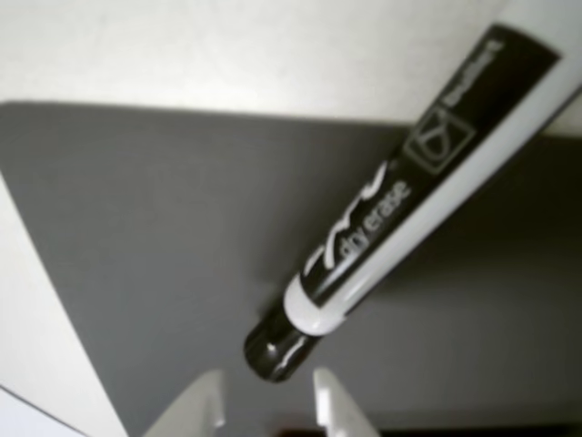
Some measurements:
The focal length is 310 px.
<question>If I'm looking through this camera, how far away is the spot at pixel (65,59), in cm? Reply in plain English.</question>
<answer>It's about 7.5cm away.</answer>
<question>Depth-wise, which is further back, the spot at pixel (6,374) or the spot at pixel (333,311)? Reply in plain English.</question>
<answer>the spot at pixel (6,374)</answer>
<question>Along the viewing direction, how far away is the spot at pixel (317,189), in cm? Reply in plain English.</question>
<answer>I'd estimate 8.2cm.</answer>
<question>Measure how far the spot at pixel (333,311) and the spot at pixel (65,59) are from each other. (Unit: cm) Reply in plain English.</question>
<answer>About 9.0cm apart.</answer>
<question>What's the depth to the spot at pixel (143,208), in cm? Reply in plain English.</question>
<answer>Maybe 9.5cm.</answer>
